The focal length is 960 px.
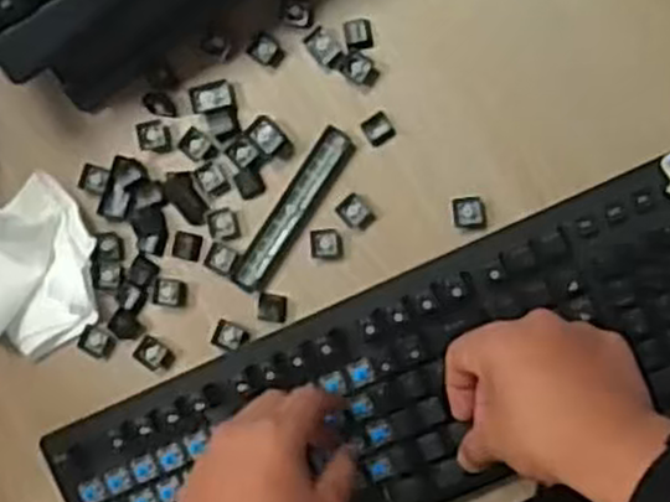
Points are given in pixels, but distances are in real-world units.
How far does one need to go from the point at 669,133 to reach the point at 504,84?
11.0cm

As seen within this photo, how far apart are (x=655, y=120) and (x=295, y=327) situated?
0.26 meters

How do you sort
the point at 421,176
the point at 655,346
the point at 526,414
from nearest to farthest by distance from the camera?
the point at 526,414 < the point at 655,346 < the point at 421,176

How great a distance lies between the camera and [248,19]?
63.1cm

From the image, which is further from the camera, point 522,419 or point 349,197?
point 349,197

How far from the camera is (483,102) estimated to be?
2.011 feet

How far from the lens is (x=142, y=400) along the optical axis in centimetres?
61.6

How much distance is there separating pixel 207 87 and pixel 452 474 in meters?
0.29

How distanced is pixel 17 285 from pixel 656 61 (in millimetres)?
433

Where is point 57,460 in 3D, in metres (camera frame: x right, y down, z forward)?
(-0.174, 0.133, 0.637)

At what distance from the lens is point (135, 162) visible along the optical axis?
0.65 m

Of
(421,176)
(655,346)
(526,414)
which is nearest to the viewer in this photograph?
(526,414)

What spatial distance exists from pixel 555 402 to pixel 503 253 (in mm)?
121

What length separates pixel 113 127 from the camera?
2.143ft

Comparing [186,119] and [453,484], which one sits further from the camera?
[186,119]

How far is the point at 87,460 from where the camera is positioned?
633 millimetres

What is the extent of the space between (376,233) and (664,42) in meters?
0.22

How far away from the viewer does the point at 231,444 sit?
50.7cm

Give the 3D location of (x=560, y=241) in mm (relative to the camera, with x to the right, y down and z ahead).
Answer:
(132, -6, 551)

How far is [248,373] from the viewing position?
0.59 m

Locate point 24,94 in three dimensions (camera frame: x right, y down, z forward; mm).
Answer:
(-205, -104, 669)

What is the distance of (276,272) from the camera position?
62.9cm

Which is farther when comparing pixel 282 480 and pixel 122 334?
pixel 122 334
